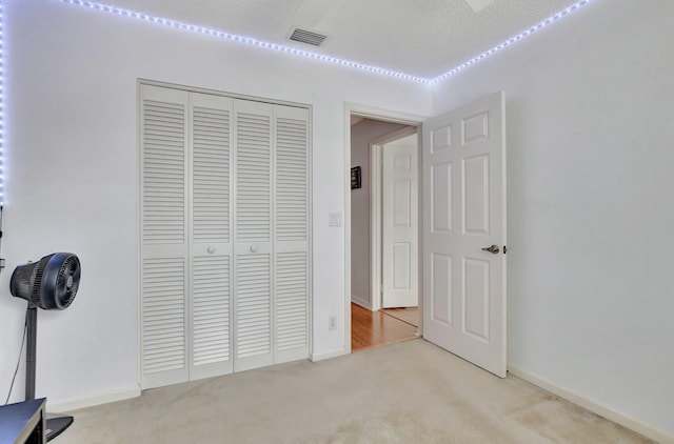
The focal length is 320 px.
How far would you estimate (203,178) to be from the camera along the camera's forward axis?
2.25m

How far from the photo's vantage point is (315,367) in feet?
8.06

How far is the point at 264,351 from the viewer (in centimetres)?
245

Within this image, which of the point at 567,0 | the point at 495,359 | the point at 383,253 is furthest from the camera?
the point at 383,253

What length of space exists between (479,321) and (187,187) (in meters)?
2.33

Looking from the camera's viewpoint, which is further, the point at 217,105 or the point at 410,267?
the point at 410,267

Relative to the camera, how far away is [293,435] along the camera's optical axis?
1.69m

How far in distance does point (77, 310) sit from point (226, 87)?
1.70 metres

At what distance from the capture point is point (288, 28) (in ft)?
7.18

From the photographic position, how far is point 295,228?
2.56 metres

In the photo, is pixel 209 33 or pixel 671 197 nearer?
pixel 671 197

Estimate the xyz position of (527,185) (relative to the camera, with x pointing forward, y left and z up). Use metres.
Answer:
(2.29, -1.34, 0.26)

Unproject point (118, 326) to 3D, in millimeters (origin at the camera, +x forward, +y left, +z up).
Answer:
(1996, 1347, -646)

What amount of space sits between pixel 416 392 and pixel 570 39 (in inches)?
96.0

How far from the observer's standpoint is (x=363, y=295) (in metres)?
4.23

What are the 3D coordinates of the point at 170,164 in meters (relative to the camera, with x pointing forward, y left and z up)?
(2.16, 1.11, 0.38)

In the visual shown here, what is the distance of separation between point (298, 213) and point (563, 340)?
2.00 metres

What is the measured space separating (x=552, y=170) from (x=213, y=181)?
230 cm

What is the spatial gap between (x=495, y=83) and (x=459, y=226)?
1145mm

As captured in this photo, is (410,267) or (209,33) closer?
(209,33)

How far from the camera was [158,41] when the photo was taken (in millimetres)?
2104

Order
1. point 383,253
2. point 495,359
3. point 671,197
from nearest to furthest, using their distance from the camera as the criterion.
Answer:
point 671,197, point 495,359, point 383,253

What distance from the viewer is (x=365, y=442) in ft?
5.33
